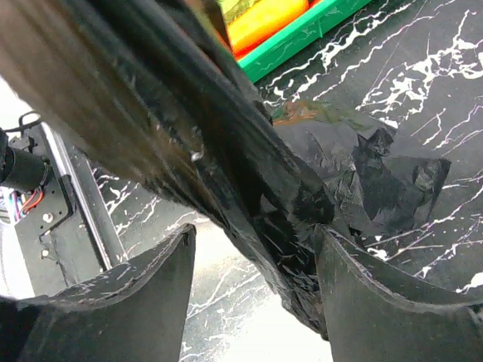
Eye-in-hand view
Question: With col = int(2 * x / width), which index would the trash bag located at (158, 102) get, column 0 or column 1?
Answer: Column 0

Question: Should the camera pan left to bring the trash bag located at (158, 102) to the centre of the shot?
Answer: Yes

